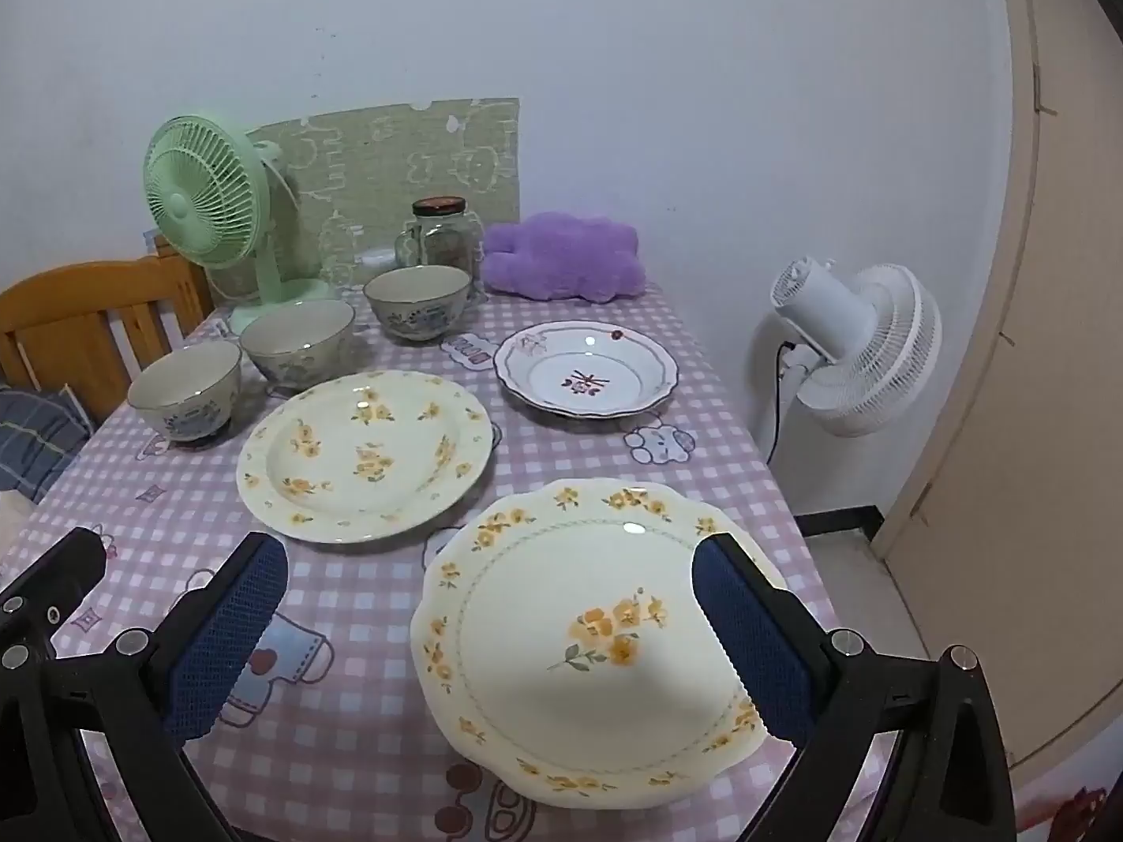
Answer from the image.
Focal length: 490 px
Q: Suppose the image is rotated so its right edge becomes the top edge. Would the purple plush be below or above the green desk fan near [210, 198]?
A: above
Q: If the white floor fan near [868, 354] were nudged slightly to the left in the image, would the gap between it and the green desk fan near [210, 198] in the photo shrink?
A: yes
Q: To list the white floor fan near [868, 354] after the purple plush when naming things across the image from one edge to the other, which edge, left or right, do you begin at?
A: left
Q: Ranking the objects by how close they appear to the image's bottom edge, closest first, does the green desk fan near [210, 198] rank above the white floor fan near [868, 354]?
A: no
